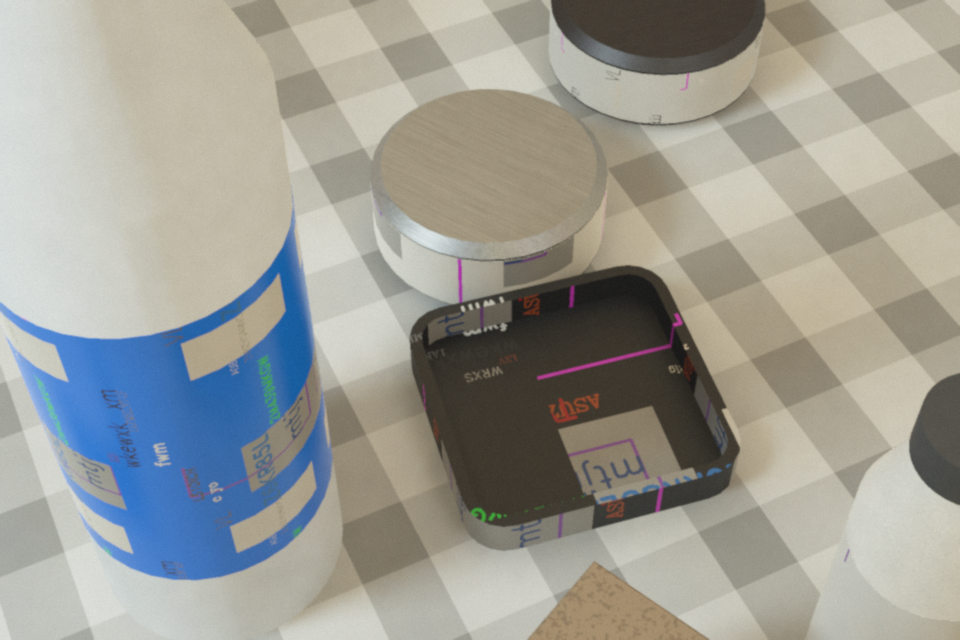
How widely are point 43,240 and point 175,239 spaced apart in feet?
0.088

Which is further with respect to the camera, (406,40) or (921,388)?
(406,40)

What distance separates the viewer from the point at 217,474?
1.243ft

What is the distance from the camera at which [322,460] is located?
423 millimetres

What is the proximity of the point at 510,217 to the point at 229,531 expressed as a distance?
16.3 cm

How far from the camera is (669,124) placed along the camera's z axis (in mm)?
581

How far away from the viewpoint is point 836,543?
1.533 ft

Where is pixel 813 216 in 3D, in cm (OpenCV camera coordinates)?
(12.5, -3.9, 55.6)

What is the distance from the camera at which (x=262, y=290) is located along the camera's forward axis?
0.345 metres

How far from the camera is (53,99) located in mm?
289

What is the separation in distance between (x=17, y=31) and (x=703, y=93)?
1.114 ft

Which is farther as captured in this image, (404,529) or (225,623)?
(404,529)

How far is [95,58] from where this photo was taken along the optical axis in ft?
0.941

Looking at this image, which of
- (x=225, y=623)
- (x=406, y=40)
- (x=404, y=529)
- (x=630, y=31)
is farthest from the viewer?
(x=406, y=40)

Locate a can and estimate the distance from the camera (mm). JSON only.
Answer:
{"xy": [487, 194], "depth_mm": 516}

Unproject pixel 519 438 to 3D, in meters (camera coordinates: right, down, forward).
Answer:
(0.013, 0.039, 0.490)

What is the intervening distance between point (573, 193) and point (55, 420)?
0.700 ft

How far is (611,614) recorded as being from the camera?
0.371 metres
